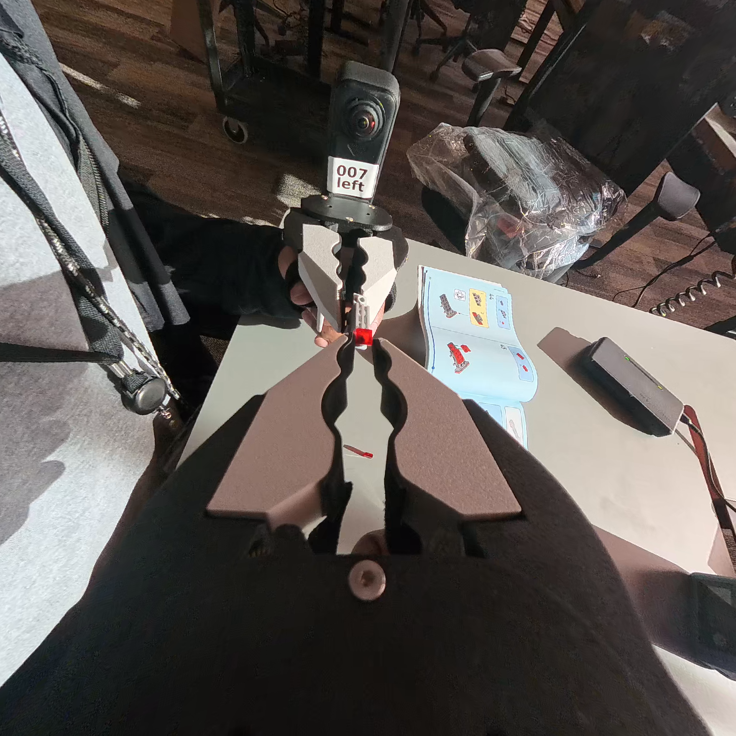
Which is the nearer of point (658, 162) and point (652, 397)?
point (652, 397)

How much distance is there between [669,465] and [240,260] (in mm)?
540

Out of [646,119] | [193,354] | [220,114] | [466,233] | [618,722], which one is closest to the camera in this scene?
[618,722]

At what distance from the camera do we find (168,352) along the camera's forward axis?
34.7 centimetres

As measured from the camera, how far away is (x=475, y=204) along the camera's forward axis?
758 mm

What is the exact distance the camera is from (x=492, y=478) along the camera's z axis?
7.2 cm

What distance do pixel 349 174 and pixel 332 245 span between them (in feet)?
0.28

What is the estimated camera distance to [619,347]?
16.15 inches

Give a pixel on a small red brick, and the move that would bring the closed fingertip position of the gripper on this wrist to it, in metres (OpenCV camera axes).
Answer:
(363, 336), offset (-0.001, -0.001, 0.001)

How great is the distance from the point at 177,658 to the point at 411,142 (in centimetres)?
246.1

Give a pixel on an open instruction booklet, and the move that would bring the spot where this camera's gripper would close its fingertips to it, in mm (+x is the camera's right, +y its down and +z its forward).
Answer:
(478, 342), offset (132, -15, 212)

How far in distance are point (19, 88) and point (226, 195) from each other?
4.931ft

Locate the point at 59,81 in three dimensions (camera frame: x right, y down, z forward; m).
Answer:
(-0.188, -0.175, 0.188)

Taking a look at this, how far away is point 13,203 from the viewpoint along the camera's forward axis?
0.15 metres

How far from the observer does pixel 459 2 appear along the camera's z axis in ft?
7.42

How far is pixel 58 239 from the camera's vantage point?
167 mm

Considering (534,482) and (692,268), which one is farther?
(692,268)

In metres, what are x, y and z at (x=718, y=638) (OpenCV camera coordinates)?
(0.308, 0.237, 0.271)

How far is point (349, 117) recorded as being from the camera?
0.683ft

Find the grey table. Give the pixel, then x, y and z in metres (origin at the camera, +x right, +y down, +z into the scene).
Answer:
[577, 478], at (0.231, 0.121, 0.340)

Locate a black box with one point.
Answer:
[629,390]
